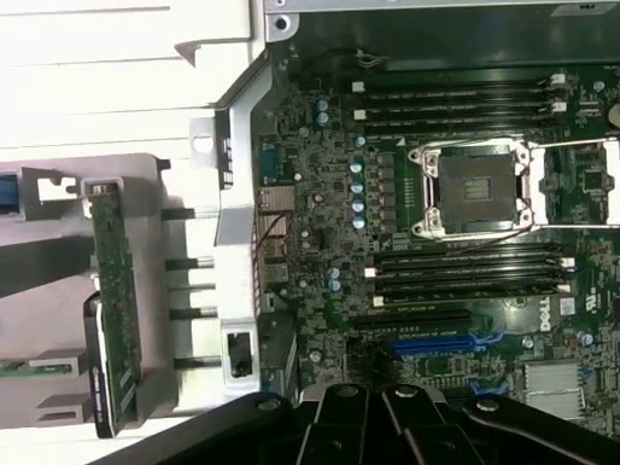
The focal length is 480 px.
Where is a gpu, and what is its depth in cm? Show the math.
Pixel: (116, 302)
Endpoints: (97, 182), (121, 429)
Size in the image = √((121 - 97)² + (429 - 182)²) = 248 px
Physical size ≈ 16.3 cm
Distance from the camera = focal length × physical size / size in the image = 480 × 16.3 / 248 = 31.5 cm
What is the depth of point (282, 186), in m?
0.328
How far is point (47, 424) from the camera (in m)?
0.352
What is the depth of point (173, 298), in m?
0.377
